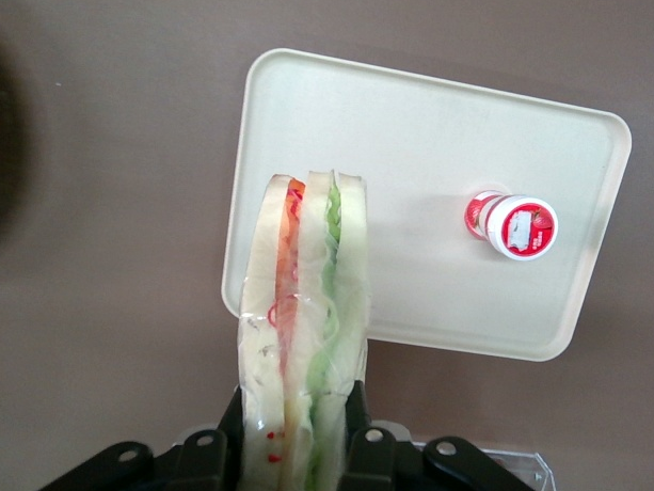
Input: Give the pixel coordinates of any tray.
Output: (431, 138)
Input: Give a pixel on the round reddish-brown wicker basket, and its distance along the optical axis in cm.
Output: Not visible.
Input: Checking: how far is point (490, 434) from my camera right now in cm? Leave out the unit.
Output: 48.3
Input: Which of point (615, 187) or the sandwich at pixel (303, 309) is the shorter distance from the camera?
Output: sandwich at pixel (303, 309)
